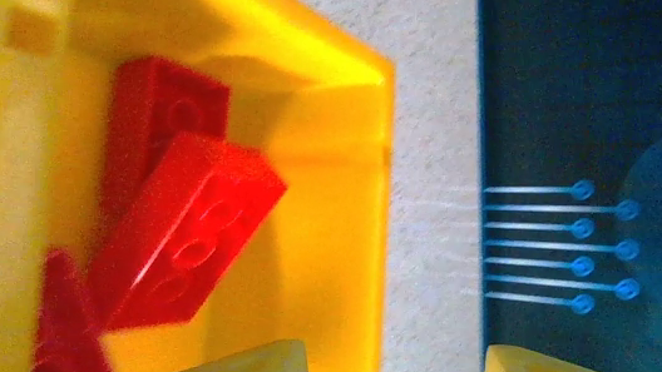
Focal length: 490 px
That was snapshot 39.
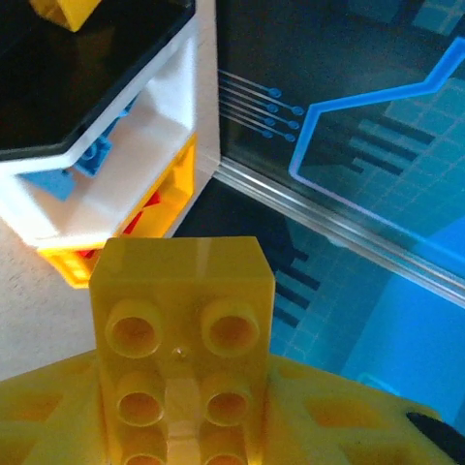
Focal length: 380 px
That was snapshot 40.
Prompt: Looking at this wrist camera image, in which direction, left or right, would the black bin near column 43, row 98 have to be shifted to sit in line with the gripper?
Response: right

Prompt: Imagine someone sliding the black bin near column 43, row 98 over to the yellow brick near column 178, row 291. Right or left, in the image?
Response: right

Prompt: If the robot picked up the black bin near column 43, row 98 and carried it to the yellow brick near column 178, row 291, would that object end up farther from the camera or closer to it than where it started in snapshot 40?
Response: closer

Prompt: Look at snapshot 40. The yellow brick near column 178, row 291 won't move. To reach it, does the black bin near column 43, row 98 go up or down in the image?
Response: down

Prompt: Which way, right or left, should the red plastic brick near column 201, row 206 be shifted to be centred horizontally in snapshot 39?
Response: right

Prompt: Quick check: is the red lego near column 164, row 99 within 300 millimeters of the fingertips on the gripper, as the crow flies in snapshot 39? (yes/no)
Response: Yes.

